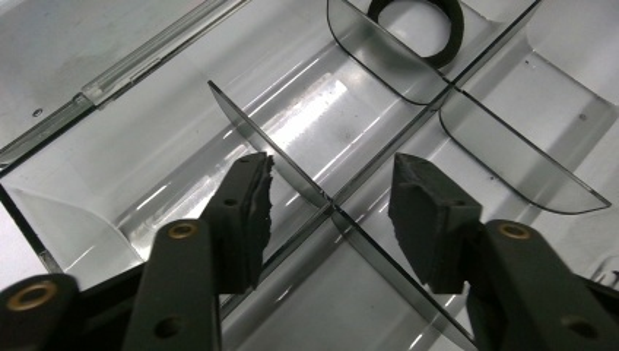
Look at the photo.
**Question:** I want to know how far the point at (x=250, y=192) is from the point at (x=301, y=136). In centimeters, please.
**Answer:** About 6.0 cm.

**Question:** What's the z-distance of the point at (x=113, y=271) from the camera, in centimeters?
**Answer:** Maybe 11.5 cm.

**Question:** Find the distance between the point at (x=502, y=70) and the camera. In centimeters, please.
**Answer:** That's 14.0 cm.

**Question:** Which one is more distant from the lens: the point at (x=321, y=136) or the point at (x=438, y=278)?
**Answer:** It would be the point at (x=321, y=136).

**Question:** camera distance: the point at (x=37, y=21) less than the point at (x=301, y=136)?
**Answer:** no

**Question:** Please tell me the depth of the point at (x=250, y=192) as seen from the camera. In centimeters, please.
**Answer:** Roughly 7.3 cm.

